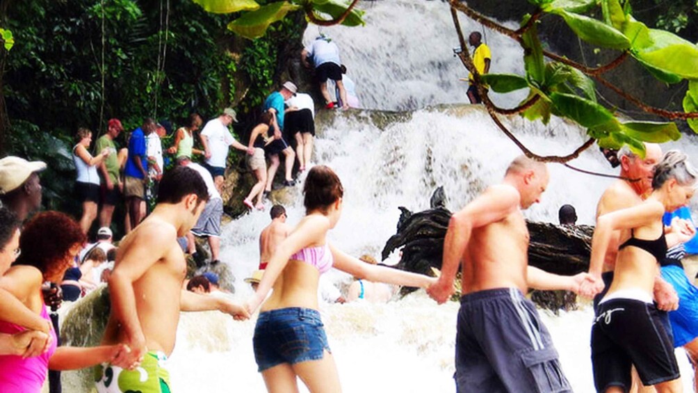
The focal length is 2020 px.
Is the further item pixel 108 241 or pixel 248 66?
pixel 248 66

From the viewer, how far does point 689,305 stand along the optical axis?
10826 mm

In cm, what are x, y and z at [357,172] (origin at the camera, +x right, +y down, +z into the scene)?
(13, -37, 3037)

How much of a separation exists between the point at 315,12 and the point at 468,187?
2603cm

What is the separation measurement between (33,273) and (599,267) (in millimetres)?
3131

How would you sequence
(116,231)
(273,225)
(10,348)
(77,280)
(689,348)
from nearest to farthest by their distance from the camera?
(10,348) → (689,348) → (273,225) → (77,280) → (116,231)

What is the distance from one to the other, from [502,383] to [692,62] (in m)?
5.37

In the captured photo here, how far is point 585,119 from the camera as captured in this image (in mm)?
3225

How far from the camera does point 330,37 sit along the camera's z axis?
118 feet

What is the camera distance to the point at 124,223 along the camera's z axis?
26117 mm

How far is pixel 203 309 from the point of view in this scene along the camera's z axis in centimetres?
913

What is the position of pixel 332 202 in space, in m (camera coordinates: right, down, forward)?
(-0.08, 0.03, 9.50)

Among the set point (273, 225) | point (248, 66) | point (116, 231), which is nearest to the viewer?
point (273, 225)

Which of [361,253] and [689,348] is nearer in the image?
[689,348]

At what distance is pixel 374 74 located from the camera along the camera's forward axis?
36.6 m

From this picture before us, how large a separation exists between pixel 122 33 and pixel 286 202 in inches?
132

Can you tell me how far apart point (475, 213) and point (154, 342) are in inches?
59.9

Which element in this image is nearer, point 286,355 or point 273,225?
point 286,355

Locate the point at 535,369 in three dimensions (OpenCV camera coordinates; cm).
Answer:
(76, 70, 820)

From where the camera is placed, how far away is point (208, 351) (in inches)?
647

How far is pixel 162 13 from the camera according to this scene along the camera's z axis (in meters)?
29.4

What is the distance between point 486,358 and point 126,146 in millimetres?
18862

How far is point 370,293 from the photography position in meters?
20.1
